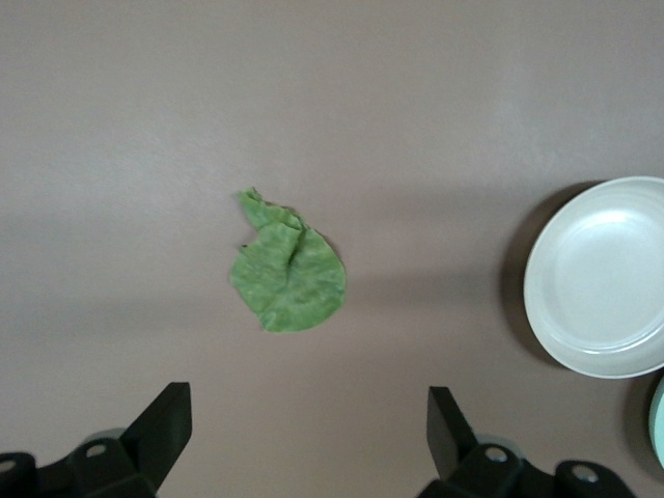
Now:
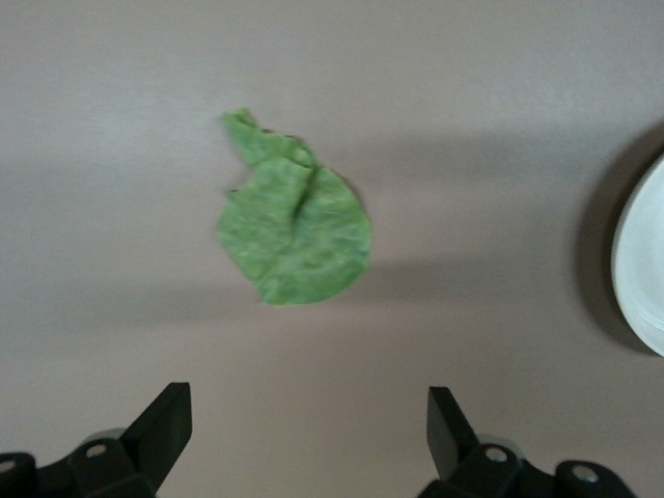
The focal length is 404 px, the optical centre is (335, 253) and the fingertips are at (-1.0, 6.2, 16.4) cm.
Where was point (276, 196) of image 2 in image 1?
[275, 250]
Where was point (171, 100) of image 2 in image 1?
[198, 181]
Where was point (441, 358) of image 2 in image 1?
[404, 374]
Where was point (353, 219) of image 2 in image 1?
[331, 266]
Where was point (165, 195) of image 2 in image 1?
[192, 249]
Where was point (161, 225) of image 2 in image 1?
[188, 271]
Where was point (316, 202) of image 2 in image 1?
[305, 254]
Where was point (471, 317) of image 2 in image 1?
[425, 341]
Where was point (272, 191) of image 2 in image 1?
[272, 246]
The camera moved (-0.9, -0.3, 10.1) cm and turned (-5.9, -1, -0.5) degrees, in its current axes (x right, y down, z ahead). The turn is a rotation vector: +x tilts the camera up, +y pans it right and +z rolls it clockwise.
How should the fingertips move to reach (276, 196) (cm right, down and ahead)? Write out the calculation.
Match in image 1: (275, 250)
Lens distortion: small
Without the rotation = (275, 250) rotated by (5.9, 1, 0.5) degrees = (282, 208)
Parallax in y = 208 - 196 = 12 px
Pixels from centre = 208 - 253 = -45 px
Depth = (focal length · move down - pixels from centre · move ahead) / parallax = (404 · (-0.3) - (-45) · 10.1) / 12 = (-121.2 - (-454.5)) / 12 = 333.3 / 12 = 27.8 cm
Right of the camera = (x - centre x) · depth / focal length = (276 - 335) · 27.8 / 404 = -4.1 cm
Down from the camera = (y - centre y) · depth / focal length = (196 - 253) · 27.8 / 404 = -3.9 cm
Offset = (right, down, depth) - fingertips = (-4.1, -3.9, 27.8) - (-1.0, 6.2, 16.4) = (-3.1, -10.1, 11.4) cm
Would closing now pinch that exact spot? no
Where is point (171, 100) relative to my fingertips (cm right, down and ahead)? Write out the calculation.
Match in image 1: (198, 181)
Lens distortion: small, but the parallax is too slight for a reliable depth
Depth by eye ≈ 27.0 cm
Right of the camera ≈ -11.1 cm
Down from the camera ≈ -10.4 cm
Offset = (right, down, depth) - fingertips = (-11.1, -10.4, 27.0) - (-1.0, 6.2, 16.4) = (-10.1, -16.6, 10.6) cm
Would closing now pinch that exact spot? no
